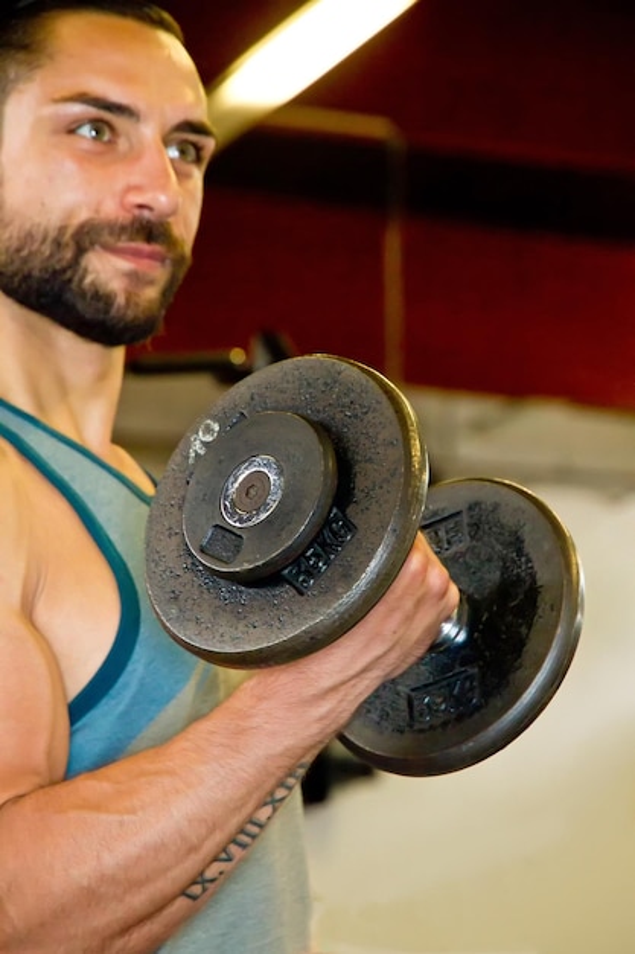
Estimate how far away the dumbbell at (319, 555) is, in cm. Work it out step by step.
Opposite edges: (175, 448), (560, 687)
Actual size ≈ 23.8 cm
Apparent size = √((560 − 175)² + (687 − 448)²) = 453 px
Focal length ≈ 2130 px
Distance from the camera = focal length × actual size / apparent size = 2130 × 23.8 / 453 = 111.9 cm
